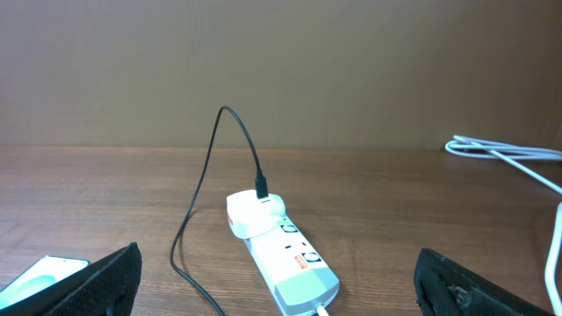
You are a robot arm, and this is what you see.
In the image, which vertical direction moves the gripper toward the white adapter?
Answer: Down
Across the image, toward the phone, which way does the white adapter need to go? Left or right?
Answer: Left
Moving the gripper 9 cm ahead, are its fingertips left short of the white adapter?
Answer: Yes
